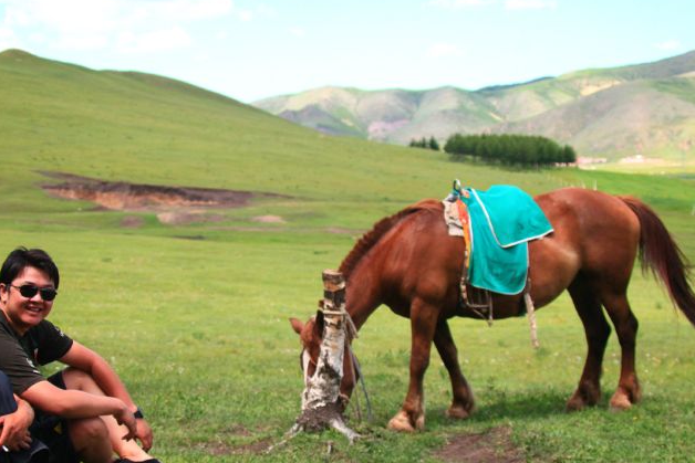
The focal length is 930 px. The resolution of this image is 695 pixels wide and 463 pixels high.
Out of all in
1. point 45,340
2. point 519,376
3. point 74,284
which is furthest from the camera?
point 74,284

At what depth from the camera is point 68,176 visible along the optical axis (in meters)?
70.3

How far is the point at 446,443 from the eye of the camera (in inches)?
388

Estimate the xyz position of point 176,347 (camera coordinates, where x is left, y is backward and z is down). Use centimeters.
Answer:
(357, -1905, 242)

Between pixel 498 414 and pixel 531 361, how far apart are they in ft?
22.2

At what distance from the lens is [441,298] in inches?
442

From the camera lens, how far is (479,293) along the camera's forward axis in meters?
11.6

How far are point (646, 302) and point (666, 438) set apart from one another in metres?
22.7

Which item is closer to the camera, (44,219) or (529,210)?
(529,210)

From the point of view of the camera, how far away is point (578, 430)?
33.9ft

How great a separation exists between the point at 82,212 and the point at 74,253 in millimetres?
21113

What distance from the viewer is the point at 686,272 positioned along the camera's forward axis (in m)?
13.1

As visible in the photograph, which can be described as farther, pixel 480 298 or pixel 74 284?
pixel 74 284

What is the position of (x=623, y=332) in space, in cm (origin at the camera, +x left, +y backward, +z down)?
(-371, -1273, 137)

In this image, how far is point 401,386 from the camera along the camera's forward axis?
561 inches

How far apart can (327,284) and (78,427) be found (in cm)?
400

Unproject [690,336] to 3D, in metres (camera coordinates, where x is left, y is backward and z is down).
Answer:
(-7.85, -21.80, 2.43)

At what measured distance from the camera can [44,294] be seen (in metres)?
6.50

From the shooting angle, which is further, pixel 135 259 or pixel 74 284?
pixel 135 259

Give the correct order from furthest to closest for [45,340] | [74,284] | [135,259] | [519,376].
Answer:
1. [135,259]
2. [74,284]
3. [519,376]
4. [45,340]

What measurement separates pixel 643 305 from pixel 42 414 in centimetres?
2662

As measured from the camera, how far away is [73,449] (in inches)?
261

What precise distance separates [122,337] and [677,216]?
2423 inches
